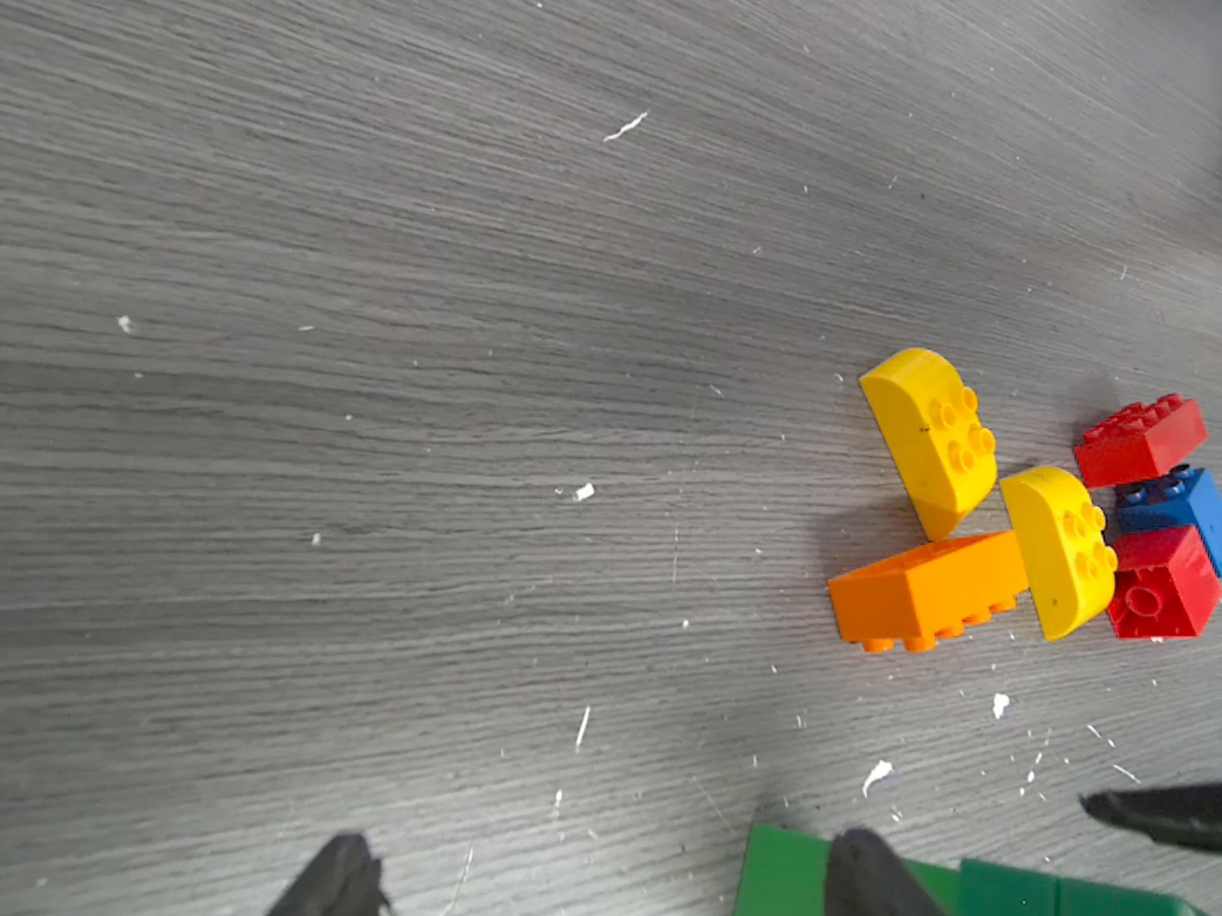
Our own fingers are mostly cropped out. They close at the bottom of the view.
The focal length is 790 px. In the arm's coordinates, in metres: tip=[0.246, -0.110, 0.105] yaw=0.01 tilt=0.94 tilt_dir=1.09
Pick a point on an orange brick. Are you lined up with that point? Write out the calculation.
Orange brick: at (915, 597)
Where the gripper would land if lowered straight down: (360, 812)
Error right in the picture ≈ 0.149 m
Error up in the picture ≈ 0.049 m
Picture right, in the arm's axes = (cos(yaw), sin(yaw)) = (cos(0.01), sin(0.01)) = (1.000, 0.010)
Picture up, in the arm's axes = (-sin(yaw), cos(yaw)) = (-0.010, 1.000)
Move = error right × picture right + error up × picture up = 0.149 × (1.000, 0.010) + 0.049 × (-0.010, 1.000) = (0.149, 0.050) m
Target = tip + move = (0.246, -0.110) + (0.149, 0.050) = (0.395, -0.060) m
Length of the move = √(0.149² + 0.050²) = 0.157 m
Lined up (within 0.02 m)? 0.157 ≥ 0.02, so no
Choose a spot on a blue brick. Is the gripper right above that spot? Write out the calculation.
Blue brick: at (1181, 500)
Where the gripper would land if lowered straight down: (360, 812)
Error right in the picture ≈ 0.353 m
Error up in the picture ≈ 0.102 m
Picture right, in the arm's axes = (cos(yaw), sin(yaw)) = (cos(0.01), sin(0.01)) = (1.000, 0.010)
Picture up, in the arm's axes = (-sin(yaw), cos(yaw)) = (-0.010, 1.000)
Move = error right × picture right + error up × picture up = 0.353 × (1.000, 0.010) + 0.102 × (-0.010, 1.000) = (0.352, 0.106) m
Target = tip + move = (0.246, -0.110) + (0.352, 0.106) = (0.598, -0.004) m
Length of the move = √(0.352² + 0.106²) = 0.368 m
Lined up (within 0.02 m)? 0.368 ≥ 0.02, so no
